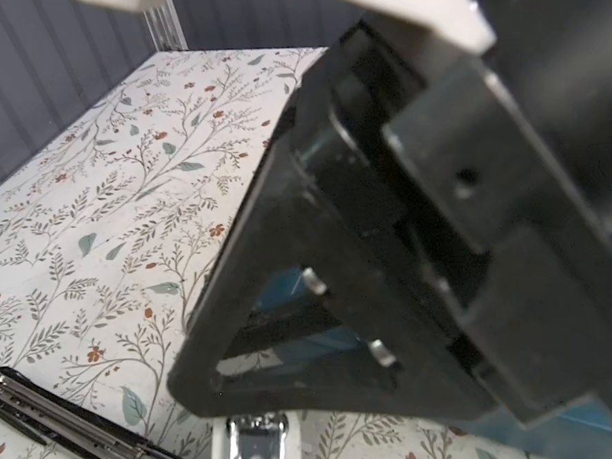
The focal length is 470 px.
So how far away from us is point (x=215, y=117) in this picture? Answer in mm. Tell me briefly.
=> The image puts point (x=215, y=117) at a depth of 558 mm.
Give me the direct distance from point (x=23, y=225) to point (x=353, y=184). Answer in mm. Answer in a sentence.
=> Measured in 3D, the distance from point (x=23, y=225) to point (x=353, y=184) is 505 mm.
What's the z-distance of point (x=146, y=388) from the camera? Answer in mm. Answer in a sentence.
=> The distance between the camera and point (x=146, y=388) comes out to 310 mm.
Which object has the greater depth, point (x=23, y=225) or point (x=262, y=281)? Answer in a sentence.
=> Comparing point (x=262, y=281) and point (x=23, y=225), the more distant object is point (x=23, y=225).
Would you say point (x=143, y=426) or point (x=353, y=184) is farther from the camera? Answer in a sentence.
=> Between point (x=353, y=184) and point (x=143, y=426), the one that lies farther from the camera is point (x=143, y=426).
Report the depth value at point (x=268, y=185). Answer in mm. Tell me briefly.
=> The image puts point (x=268, y=185) at a depth of 84 mm.
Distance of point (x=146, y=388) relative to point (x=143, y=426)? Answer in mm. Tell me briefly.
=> The distance of point (x=143, y=426) from point (x=146, y=388) is about 26 mm.
